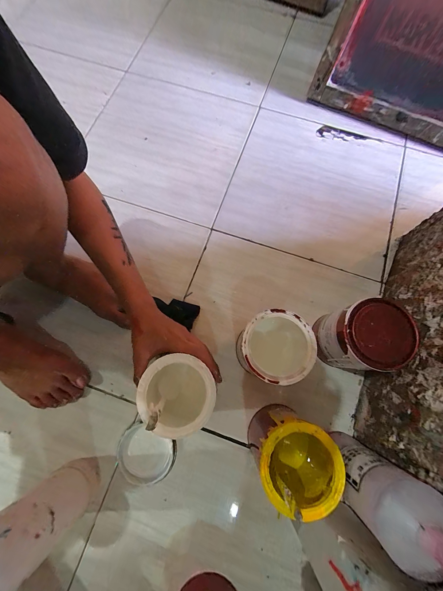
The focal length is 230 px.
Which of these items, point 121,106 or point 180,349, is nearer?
point 180,349

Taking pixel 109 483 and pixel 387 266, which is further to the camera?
pixel 387 266

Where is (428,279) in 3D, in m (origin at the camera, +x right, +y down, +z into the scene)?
(0.338, -0.027, 0.384)

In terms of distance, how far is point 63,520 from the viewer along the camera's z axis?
31.7 centimetres

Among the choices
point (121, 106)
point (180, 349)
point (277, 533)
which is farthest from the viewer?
point (121, 106)

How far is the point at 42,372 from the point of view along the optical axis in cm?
43.0

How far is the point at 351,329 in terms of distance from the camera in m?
0.351

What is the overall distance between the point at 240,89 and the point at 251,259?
0.507 metres

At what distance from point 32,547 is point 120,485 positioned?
16.1 cm

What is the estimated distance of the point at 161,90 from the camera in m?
0.655

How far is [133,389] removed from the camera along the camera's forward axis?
17.96 inches

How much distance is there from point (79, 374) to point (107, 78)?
2.591ft

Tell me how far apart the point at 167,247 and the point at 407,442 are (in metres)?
0.528

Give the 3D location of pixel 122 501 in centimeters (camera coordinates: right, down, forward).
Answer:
(-17.2, 35.9, 40.8)

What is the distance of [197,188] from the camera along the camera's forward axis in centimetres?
58.2

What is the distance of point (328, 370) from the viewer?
1.504ft

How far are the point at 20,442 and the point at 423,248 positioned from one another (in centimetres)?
81.6

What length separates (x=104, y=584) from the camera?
0.380 meters

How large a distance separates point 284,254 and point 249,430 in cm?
37.0

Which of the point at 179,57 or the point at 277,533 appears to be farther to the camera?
the point at 179,57

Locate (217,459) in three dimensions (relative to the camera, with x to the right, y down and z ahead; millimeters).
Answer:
(-8, 299, 428)

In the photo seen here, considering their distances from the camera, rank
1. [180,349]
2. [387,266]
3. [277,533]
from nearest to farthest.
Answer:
[180,349], [277,533], [387,266]

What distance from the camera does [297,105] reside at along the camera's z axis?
64.7 centimetres
